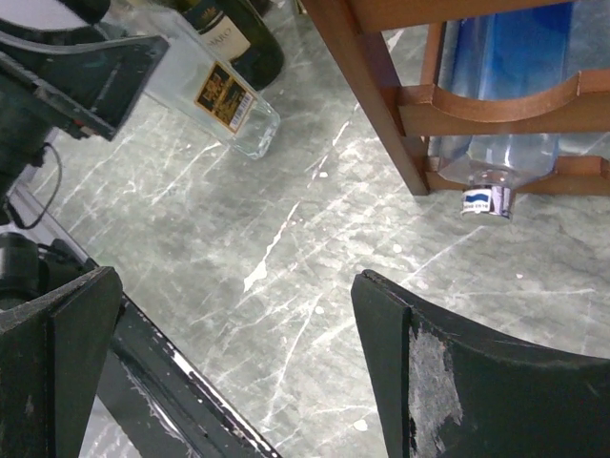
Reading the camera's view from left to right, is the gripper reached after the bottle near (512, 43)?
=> no
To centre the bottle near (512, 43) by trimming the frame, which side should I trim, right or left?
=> left
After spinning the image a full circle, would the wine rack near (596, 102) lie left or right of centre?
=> right
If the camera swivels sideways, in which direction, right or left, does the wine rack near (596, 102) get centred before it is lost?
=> right
